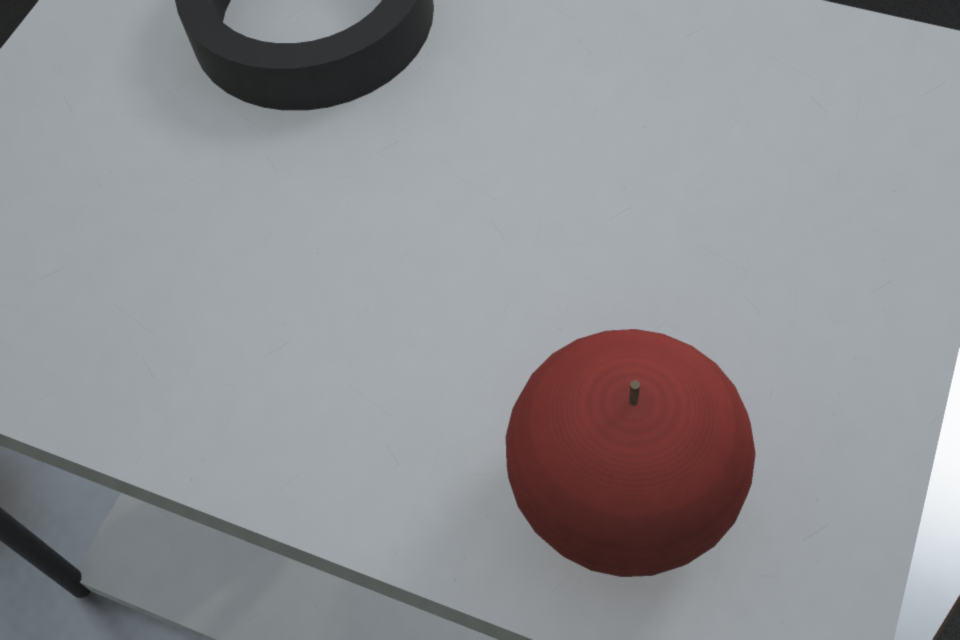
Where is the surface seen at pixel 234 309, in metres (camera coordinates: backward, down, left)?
(-0.399, -0.004, 0.087)

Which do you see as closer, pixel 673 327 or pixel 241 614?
pixel 673 327

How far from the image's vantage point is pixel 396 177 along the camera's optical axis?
0.423 meters

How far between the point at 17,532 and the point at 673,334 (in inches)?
14.78

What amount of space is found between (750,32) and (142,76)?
24.6 cm

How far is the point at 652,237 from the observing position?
1.316ft

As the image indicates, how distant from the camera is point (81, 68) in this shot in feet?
1.519

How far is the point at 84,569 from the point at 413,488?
37.2 centimetres

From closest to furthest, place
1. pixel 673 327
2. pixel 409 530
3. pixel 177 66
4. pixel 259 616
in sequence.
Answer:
1. pixel 409 530
2. pixel 673 327
3. pixel 177 66
4. pixel 259 616

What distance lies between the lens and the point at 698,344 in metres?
0.378

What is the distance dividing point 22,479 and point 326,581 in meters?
0.216

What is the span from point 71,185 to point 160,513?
0.290 meters

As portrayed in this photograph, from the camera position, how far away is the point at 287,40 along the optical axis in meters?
0.462

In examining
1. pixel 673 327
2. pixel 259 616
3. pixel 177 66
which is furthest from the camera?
pixel 259 616

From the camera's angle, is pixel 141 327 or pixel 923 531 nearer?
pixel 141 327

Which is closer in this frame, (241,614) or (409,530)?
(409,530)

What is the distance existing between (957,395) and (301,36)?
459 mm

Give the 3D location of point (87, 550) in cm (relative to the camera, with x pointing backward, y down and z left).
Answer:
(-65.9, 13.5, 23.0)

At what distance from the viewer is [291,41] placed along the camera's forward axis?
0.462m

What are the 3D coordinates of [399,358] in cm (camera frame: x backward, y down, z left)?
(-38.4, 1.3, 2.8)

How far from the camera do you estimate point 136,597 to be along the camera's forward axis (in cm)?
64.3

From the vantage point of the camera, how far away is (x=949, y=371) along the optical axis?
1.203 ft

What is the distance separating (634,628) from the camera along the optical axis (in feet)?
1.091
